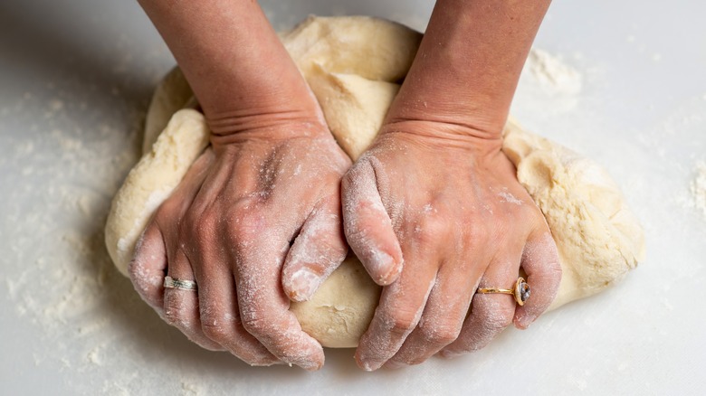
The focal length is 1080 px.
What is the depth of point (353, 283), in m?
0.601
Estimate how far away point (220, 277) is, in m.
0.594
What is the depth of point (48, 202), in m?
0.747
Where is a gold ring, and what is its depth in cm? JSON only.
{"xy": [514, 292], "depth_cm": 59.6}
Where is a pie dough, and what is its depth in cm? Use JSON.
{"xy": [356, 121], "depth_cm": 64.7}
